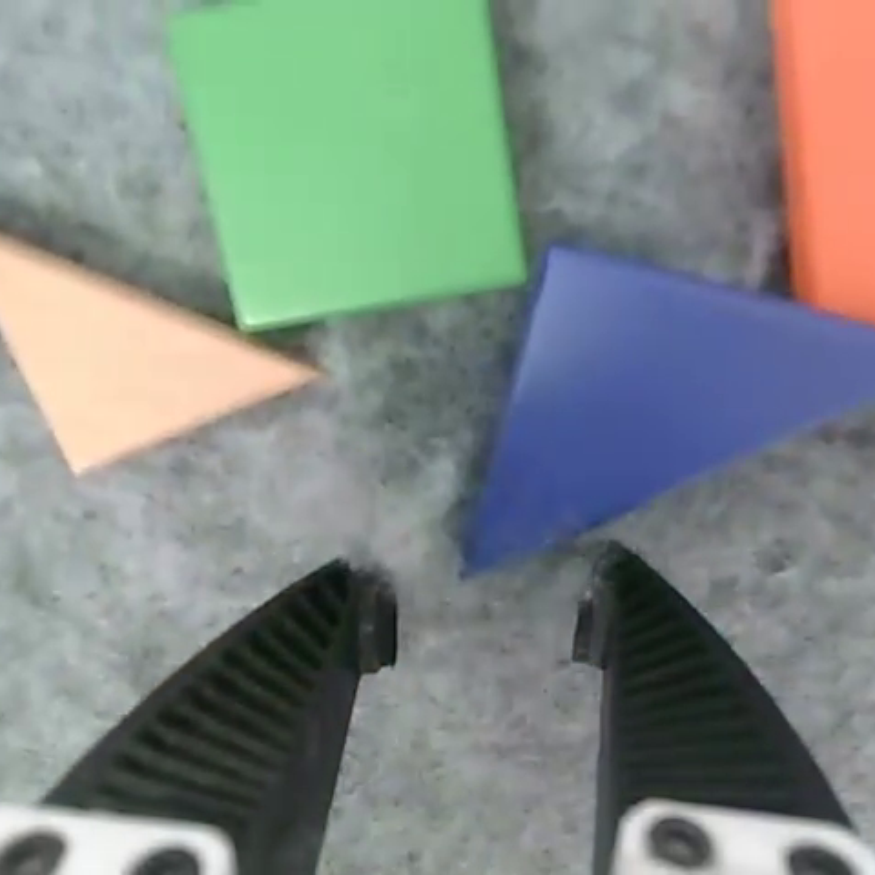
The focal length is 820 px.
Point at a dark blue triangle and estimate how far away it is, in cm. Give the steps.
Location: (655, 374)
Opposite edges: (621, 260), (714, 468)
Apparent size = sqrt((714 - 621)^2 + (468 - 260)^2) = 228 px
Physical size: about 2.9 cm
Distance = focal length * physical size / apparent size = 820 * 2.9 / 228 = 10.4 cm
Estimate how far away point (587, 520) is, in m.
0.110
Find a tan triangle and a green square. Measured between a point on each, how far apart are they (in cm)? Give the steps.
Tan triangle: at (124, 369), depth: about 10.5 cm
Green square: at (349, 132), depth: about 9.4 cm
Offset across the image: about 4.0 cm
Depth offset = 10.5 - 9.4 = 1.1 cm
Distance = sqrt(offset across the image^2 + depth offset^2) = sqrt(4.0^2 + 1.1^2) = 4.1 cm
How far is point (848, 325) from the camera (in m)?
0.094
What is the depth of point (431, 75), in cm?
9.2
